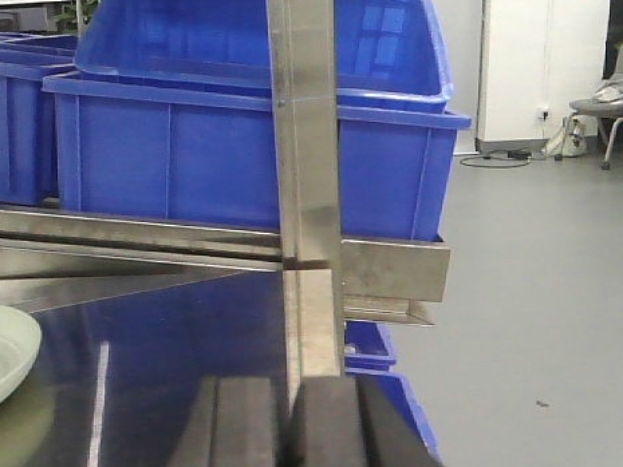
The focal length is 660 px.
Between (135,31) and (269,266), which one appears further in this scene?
(135,31)

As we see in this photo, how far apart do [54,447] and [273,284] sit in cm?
29.4

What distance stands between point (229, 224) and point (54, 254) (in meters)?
0.191

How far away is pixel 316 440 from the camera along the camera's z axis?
0.318 ft

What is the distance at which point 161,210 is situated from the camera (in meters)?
0.742

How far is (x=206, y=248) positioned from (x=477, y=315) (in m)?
1.875

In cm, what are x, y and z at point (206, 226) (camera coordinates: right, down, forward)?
(-11.6, -0.7, 72.9)

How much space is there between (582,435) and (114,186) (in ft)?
4.777

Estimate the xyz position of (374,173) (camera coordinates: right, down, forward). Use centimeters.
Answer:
(6.9, -6.7, 73.5)

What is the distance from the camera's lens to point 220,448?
0.094 meters

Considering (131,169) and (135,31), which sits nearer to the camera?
(131,169)

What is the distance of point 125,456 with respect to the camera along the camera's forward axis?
387 mm

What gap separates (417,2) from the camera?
929 millimetres

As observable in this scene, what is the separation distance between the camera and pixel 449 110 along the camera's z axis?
2.408 ft

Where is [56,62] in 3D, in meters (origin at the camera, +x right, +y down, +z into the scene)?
(-0.361, -0.244, 0.937)

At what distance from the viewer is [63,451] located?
39.4 cm

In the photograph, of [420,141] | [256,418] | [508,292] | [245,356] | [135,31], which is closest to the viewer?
[256,418]

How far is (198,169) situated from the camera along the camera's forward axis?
0.730m

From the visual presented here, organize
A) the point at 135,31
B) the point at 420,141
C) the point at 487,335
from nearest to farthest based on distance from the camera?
the point at 420,141, the point at 135,31, the point at 487,335

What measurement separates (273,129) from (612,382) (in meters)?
1.627

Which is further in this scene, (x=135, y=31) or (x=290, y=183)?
(x=135, y=31)

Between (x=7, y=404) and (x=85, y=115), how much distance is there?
0.356 m

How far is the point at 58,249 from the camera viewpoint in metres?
0.706
